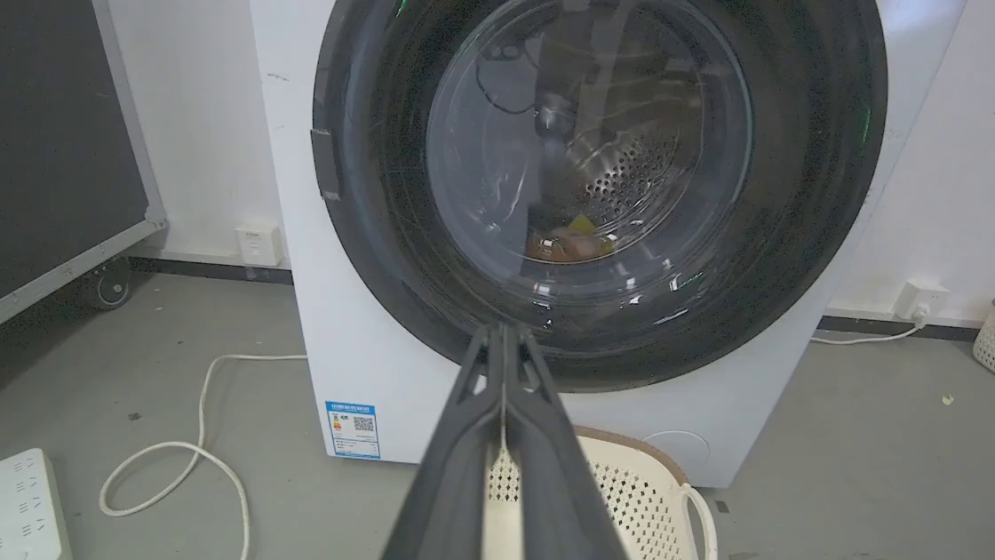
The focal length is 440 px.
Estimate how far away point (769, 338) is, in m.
0.509
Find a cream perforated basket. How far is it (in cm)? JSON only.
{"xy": [643, 485], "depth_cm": 56.8}
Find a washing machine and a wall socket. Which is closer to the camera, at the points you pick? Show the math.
Washing machine: at (588, 170), depth ≈ 45.4 cm
Wall socket: at (924, 296), depth ≈ 104.2 cm
Compare the depths: 45.4 < 104.2
Answer: washing machine
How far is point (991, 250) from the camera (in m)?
0.999
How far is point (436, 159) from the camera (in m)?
0.439
